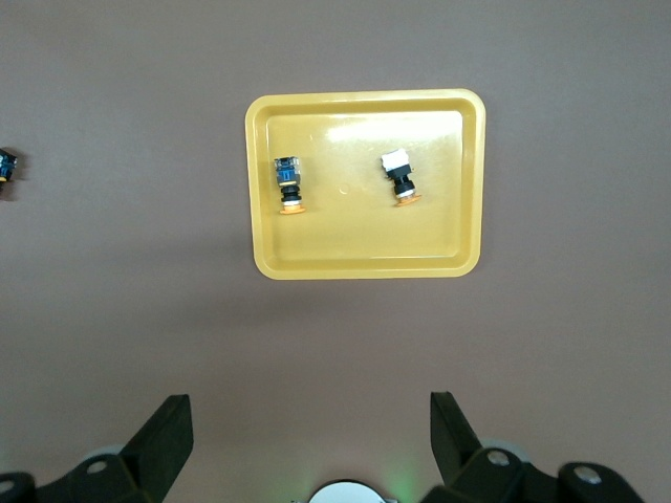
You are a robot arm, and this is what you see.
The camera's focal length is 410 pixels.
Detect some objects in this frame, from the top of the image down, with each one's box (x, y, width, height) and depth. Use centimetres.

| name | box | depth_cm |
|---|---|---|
| yellow tray | [245, 89, 240, 191] | 61.8 |
| small electronic component | [382, 149, 39, 57] | 56.8 |
| small electronic component | [0, 149, 18, 38] | 60.6 |
| small electronic component | [275, 156, 30, 59] | 56.7 |

